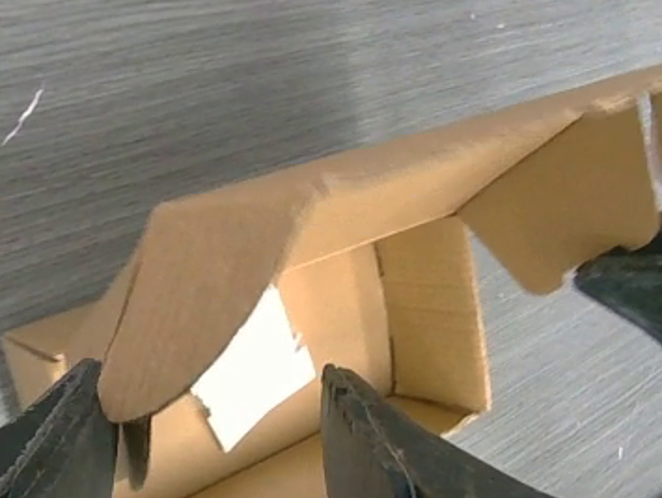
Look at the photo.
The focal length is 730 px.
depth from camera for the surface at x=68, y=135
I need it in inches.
Its depth is about 10.0 in.

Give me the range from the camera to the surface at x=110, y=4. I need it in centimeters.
Estimated at 26.3 cm.

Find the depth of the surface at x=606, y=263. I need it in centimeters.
About 24.7 cm.

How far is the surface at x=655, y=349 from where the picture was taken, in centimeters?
It's 51.1 cm away.

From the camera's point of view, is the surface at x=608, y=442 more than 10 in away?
yep

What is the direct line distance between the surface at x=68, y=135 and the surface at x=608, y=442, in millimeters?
I get 388 mm.

